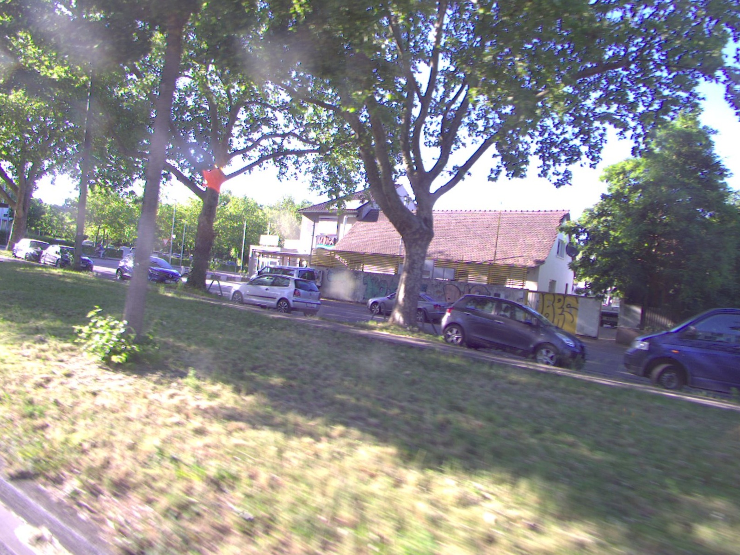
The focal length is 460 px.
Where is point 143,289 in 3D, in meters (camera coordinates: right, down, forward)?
(-2.77, 0.15, 5.77)

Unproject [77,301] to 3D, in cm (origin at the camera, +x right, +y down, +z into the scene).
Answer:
(-701, 57, 1140)

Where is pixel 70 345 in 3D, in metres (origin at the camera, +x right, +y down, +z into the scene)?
(-4.08, 0.90, 6.44)

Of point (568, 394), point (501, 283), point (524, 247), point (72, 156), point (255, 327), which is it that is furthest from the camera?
point (72, 156)

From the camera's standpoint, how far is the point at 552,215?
27.4 meters

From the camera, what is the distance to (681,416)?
18.2ft

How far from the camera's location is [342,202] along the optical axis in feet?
86.4

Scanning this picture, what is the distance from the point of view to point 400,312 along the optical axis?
13.6 metres

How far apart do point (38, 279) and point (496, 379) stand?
16.1 m

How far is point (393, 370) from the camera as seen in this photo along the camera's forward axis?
7.09 metres

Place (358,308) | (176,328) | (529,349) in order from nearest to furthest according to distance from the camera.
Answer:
(176,328) < (529,349) < (358,308)

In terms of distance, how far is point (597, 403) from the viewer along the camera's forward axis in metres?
5.94

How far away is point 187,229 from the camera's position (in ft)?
262

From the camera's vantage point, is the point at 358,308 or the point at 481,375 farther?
the point at 358,308

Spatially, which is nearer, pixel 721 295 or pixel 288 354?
pixel 288 354

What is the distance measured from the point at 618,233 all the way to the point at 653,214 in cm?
355

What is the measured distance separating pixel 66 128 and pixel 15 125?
798 centimetres

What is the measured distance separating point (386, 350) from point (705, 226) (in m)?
17.0

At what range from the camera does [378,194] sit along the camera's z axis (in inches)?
554

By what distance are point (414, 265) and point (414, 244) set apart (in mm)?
608

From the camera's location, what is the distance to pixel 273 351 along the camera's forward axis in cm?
778

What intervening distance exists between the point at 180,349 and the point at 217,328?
236 cm
